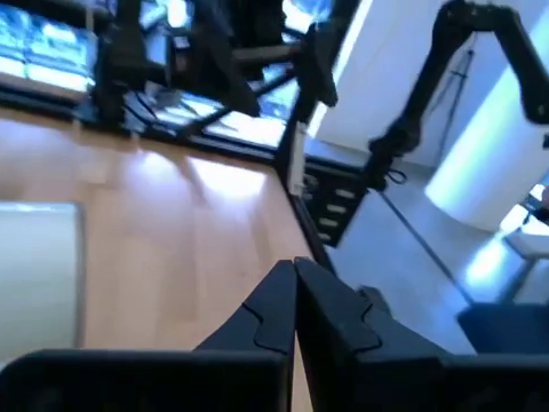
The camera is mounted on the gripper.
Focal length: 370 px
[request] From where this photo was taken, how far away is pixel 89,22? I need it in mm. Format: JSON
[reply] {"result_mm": 894}
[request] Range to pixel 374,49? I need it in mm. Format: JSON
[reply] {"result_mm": 3486}
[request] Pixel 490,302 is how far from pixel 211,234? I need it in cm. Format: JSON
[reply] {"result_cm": 119.4}
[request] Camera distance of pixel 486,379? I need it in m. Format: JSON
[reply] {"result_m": 0.035}
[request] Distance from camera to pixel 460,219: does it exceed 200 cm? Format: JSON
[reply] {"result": true}
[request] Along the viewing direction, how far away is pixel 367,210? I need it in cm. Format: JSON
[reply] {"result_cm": 314.0}
